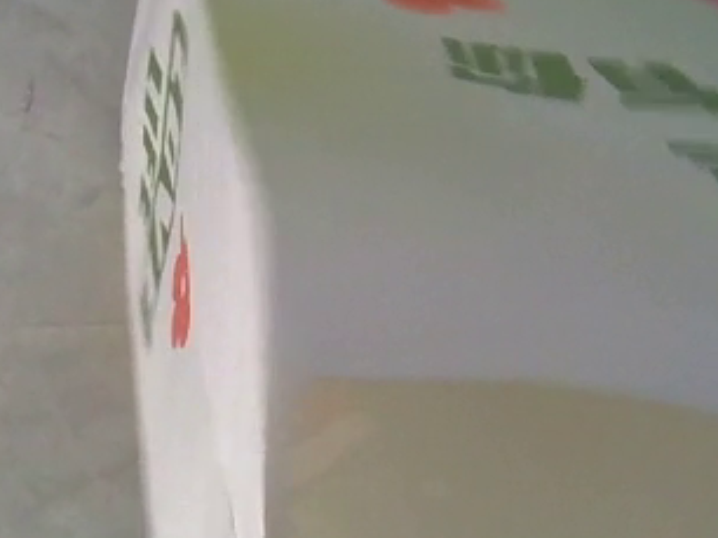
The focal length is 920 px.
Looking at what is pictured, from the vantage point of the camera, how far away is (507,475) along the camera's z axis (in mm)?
226

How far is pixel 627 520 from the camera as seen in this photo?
0.774 feet

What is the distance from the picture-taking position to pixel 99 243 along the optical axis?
33.3cm

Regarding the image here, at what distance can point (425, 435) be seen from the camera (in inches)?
8.70

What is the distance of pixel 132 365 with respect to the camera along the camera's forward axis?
33.6 centimetres

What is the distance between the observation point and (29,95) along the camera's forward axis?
326 mm

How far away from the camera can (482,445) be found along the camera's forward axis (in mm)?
225

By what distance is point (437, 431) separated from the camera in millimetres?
222

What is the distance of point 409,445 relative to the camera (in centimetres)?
21.9
